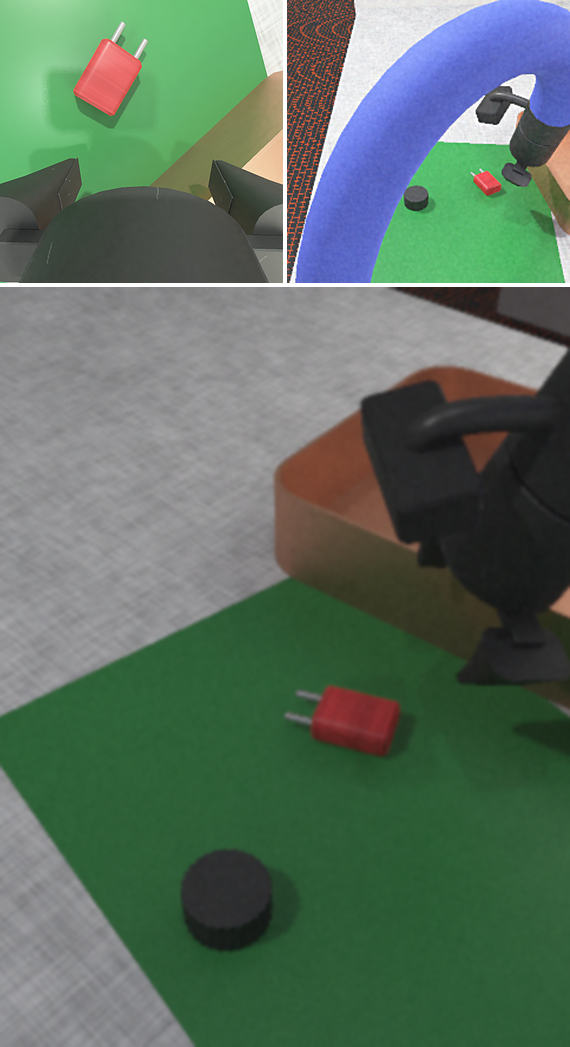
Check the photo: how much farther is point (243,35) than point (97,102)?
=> 41 mm.
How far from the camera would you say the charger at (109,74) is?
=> 149 mm.
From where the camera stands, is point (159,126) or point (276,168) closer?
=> Point (159,126).
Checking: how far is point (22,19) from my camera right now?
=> 146 mm.
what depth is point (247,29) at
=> 191 mm.
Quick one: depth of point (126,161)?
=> 184 mm.
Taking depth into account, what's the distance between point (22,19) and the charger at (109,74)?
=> 67 mm.
